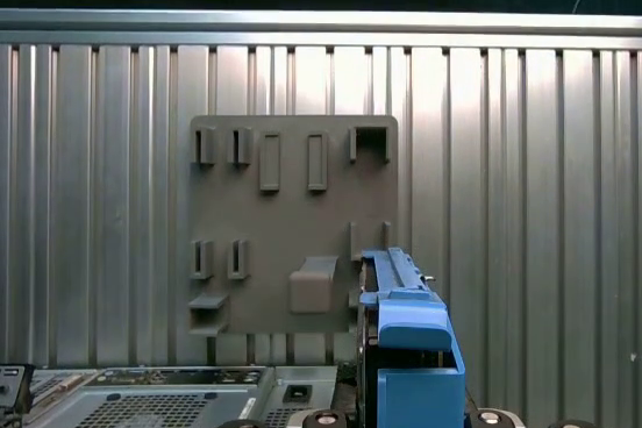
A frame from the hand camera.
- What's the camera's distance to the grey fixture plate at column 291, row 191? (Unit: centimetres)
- Approximately 45.6 cm.
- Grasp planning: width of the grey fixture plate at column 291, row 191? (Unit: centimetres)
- Approximately 20.1 cm.
